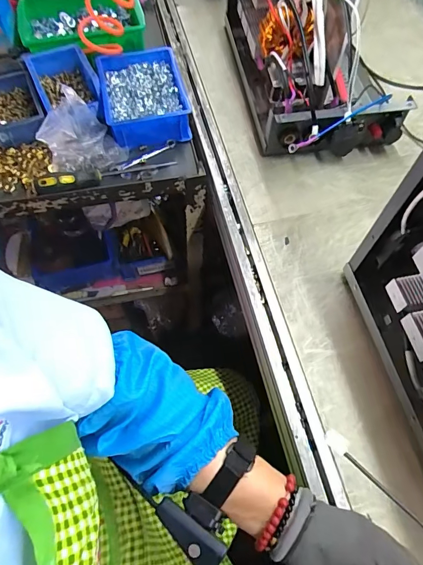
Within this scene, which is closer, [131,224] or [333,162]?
[333,162]

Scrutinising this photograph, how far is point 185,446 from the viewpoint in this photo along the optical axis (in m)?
0.334

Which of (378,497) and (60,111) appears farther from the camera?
(60,111)

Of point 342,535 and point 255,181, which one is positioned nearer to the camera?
point 342,535

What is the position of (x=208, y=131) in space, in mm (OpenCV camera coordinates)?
(-5, -294, 725)

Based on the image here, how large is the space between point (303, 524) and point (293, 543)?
0.017 m

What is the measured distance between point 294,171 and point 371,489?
0.512 m

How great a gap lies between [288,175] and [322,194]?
0.233 feet

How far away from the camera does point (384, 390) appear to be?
0.492 metres

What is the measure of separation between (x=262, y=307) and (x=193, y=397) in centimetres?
22.1

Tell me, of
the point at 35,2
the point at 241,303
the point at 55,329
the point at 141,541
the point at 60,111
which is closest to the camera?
the point at 55,329

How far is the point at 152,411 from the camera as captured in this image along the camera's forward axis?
34.5 centimetres

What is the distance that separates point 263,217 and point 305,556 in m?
0.458

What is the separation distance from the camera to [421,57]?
0.910 m

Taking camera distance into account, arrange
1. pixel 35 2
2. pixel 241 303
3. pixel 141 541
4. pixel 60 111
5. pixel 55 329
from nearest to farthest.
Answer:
1. pixel 55 329
2. pixel 141 541
3. pixel 241 303
4. pixel 60 111
5. pixel 35 2

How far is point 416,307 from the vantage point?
460 millimetres

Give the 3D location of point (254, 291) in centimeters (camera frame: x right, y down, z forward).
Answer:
(6.6, 1.3, 56.5)

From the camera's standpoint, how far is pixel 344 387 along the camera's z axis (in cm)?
49.5

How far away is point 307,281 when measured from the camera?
56.8cm

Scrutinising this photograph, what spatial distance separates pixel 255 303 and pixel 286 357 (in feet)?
0.294

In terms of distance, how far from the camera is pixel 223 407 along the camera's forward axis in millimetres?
370

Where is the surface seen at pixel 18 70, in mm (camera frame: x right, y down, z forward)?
(-358, -392, 689)

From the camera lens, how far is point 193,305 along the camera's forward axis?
4.130 ft
